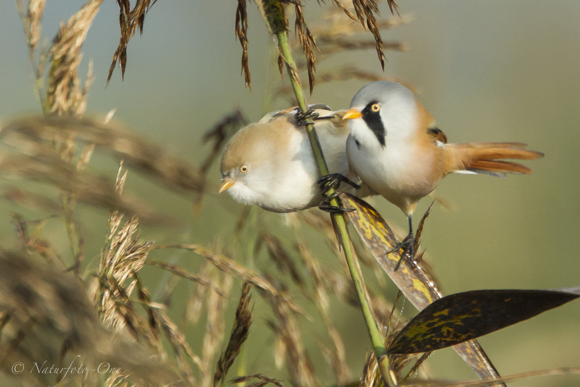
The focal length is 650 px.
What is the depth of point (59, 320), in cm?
20.0
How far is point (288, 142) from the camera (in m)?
0.366
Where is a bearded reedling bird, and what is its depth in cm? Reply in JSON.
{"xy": [413, 150], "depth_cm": 35.4}
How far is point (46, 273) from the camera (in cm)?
20.4
